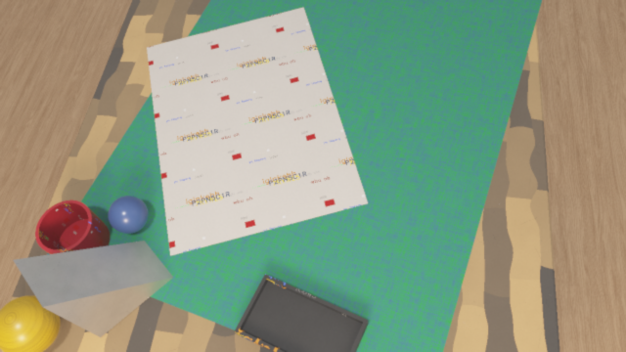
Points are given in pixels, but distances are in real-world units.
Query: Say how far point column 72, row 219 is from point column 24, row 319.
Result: 12.3 cm
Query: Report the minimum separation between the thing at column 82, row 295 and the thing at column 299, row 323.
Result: 8.8 cm
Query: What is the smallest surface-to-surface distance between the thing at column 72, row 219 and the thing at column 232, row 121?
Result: 6.2 cm
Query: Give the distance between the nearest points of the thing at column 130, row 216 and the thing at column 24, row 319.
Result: 9.0 cm
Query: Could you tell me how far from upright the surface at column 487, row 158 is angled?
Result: 90°
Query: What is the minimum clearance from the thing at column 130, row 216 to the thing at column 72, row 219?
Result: 0.9 cm
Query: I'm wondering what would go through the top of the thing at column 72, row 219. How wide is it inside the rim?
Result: 5.1 cm
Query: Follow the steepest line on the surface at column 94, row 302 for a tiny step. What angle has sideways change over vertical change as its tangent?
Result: 0°
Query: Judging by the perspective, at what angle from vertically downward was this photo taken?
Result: 30°
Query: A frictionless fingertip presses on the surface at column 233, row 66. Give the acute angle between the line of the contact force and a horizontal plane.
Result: 90°
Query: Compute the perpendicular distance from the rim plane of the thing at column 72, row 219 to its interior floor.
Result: 3.8 cm
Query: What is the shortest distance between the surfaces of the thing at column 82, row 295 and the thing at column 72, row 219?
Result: 1.6 cm
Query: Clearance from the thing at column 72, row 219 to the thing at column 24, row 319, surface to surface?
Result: 4.0 cm
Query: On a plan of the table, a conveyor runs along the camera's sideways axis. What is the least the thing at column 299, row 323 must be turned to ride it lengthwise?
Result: 26°
